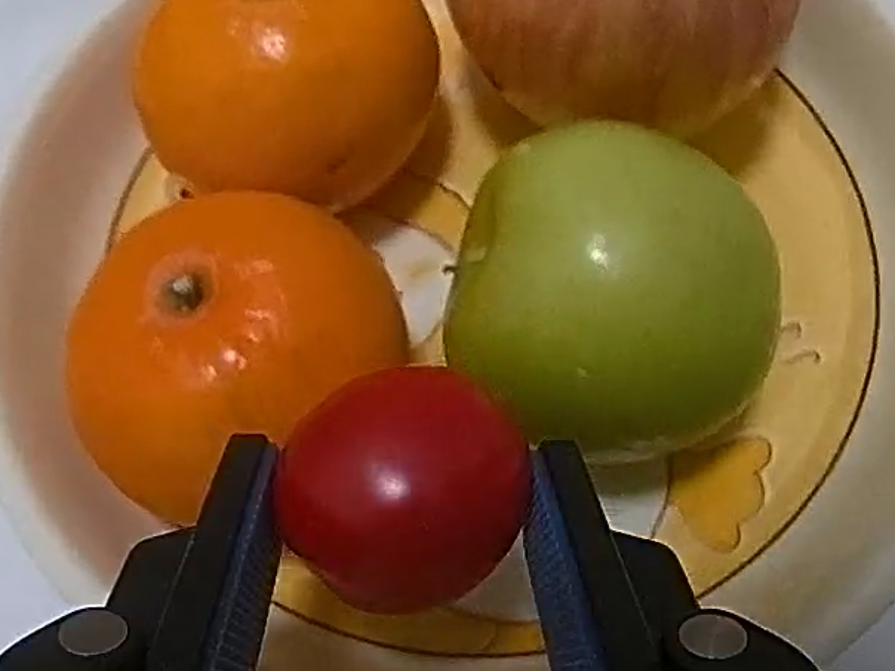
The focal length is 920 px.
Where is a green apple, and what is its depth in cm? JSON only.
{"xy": [612, 310], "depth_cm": 12.6}
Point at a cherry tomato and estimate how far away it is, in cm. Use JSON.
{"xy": [406, 477], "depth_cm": 10.4}
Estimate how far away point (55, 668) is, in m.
0.07
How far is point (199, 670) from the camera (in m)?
0.07
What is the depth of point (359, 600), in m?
0.11
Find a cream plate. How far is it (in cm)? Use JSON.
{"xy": [818, 504], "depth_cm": 14.3}
